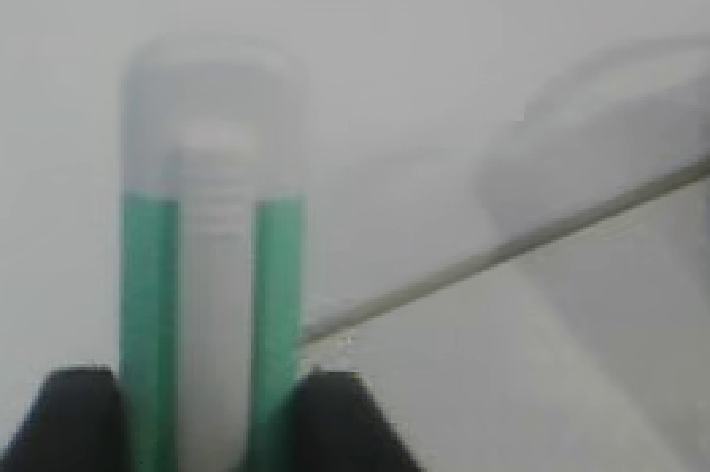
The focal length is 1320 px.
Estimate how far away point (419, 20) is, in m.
0.41
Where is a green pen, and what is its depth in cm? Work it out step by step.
Pixel: (174, 217)
Edge pixels: (129, 424), (280, 426)
Size in pixels = sqrt((280 - 129)^2 + (426 - 424)^2) = 151 px
Physical size: about 1.3 cm
Depth = focal length * physical size / size in pixels = 1320 * 1.3 / 151 = 11.4 cm
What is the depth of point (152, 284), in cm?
10.9
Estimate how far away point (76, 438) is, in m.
0.10
